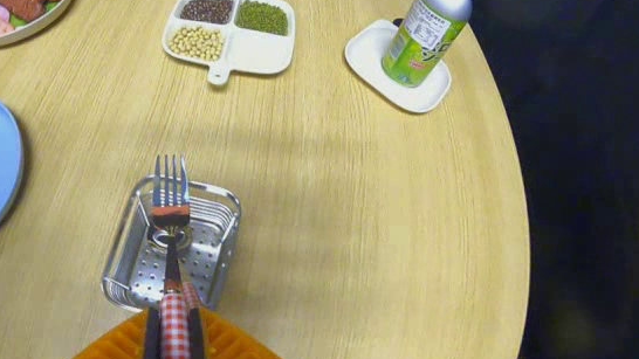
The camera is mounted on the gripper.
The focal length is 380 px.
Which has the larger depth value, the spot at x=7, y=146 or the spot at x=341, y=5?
The spot at x=341, y=5.
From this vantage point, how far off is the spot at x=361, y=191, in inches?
15.3in.
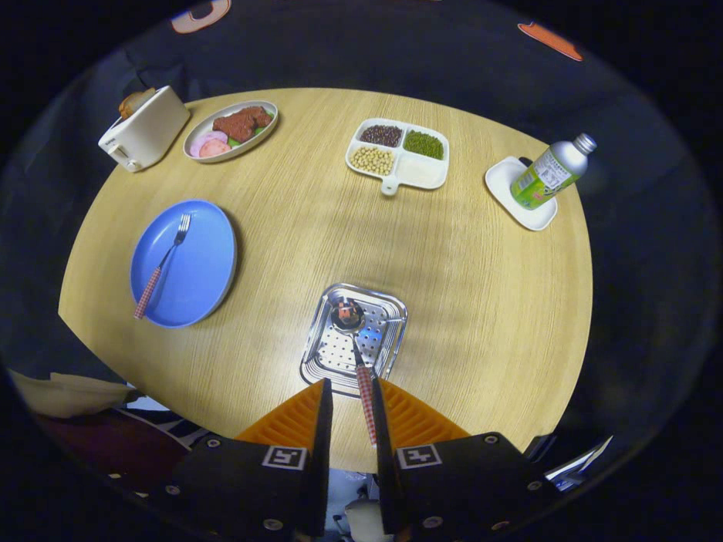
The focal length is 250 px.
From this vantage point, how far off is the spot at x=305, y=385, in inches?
10.8in.
